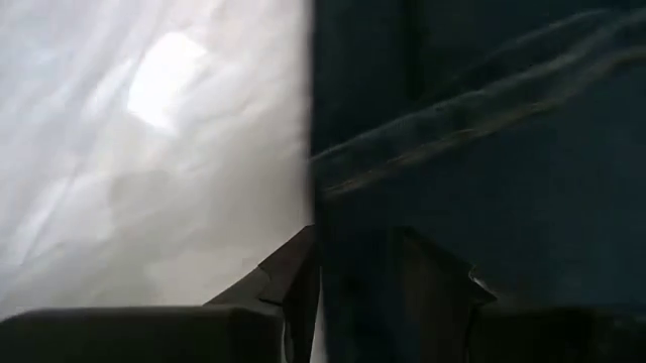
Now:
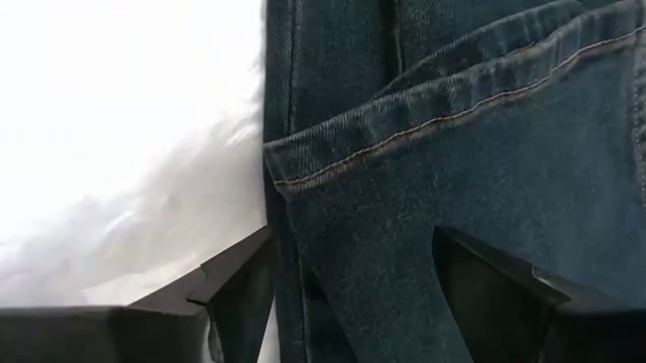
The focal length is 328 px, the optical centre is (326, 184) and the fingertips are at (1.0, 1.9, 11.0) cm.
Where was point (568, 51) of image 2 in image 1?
[597, 60]
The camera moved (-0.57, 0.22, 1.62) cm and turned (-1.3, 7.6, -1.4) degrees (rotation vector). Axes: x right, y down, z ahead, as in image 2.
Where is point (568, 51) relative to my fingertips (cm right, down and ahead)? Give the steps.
Match in image 1: (597, 60)
Lens distortion: small
With the camera's turn undone = (597, 60) rotated by (1.3, -7.6, 1.4) degrees = (535, 69)
Shift in x = 535 − 568 = -33 px
Pixels from centre = 535 − 326 = 209 px
Depth = (focal length × move right − pixels from centre × move ahead) / shift = (328 × (-0.57) − 209 × 1.62) / (-33) = (-186.96 − 338.58) / (-33) = -525.54 / (-33) = 15.9 cm
Right of the camera ≈ 11.9 cm
Down from the camera ≈ -6.6 cm
Offset = (right, down, depth) − fingertips = (11.9, -6.6, 15.9) − (1.0, 1.9, 11.0) = (10.9, -8.5, 4.9) cm
Between the fingers? no
